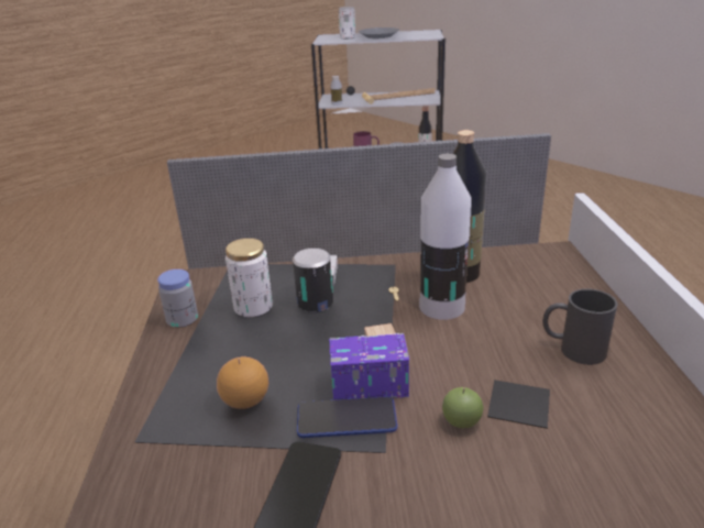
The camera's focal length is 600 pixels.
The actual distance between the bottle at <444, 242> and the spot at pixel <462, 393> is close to 294 mm.
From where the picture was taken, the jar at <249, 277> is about 1137 mm away.
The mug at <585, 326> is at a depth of 988 mm.
